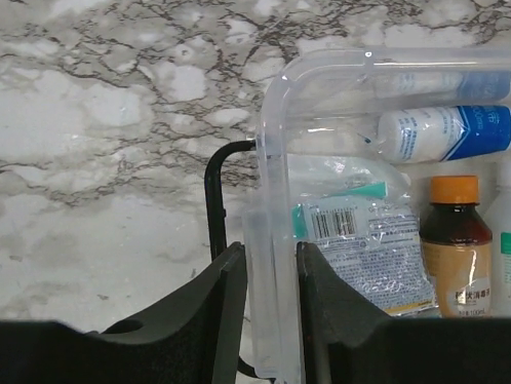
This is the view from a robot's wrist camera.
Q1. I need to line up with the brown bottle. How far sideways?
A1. 109 millimeters to the right

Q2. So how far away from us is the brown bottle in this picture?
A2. 245 millimeters

